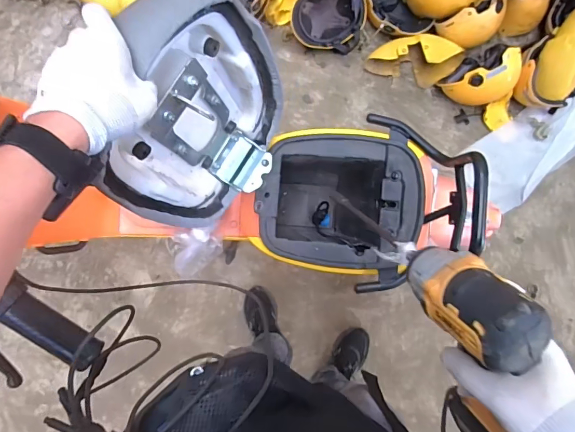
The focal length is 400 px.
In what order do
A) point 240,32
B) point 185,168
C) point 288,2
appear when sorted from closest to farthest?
point 240,32 < point 185,168 < point 288,2

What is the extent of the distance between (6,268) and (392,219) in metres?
0.625

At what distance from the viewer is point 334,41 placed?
138.8 centimetres

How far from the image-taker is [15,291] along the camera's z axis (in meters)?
0.393

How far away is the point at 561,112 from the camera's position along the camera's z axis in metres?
1.447

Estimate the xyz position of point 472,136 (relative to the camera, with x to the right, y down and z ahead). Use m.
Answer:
(0.695, -0.300, 1.463)

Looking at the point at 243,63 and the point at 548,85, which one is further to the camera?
the point at 548,85

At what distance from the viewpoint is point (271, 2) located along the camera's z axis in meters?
1.389

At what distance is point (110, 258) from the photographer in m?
1.323

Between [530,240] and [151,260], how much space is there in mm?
1323

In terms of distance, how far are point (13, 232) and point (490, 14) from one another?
152.2cm

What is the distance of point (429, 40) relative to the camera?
4.349ft

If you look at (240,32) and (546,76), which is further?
(546,76)

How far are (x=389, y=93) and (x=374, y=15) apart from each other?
0.275 meters

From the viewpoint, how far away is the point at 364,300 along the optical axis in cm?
134.2

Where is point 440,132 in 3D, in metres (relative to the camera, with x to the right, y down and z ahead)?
(0.559, -0.305, 1.422)

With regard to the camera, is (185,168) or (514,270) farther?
(514,270)

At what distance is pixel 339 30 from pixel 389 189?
3.044ft

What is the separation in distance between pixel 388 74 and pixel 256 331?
1022mm

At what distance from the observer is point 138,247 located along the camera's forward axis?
4.376 feet

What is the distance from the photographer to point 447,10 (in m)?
1.345

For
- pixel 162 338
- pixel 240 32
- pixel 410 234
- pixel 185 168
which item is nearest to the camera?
pixel 240 32

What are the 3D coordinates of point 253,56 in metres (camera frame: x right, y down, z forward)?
(-0.047, -0.222, 0.544)
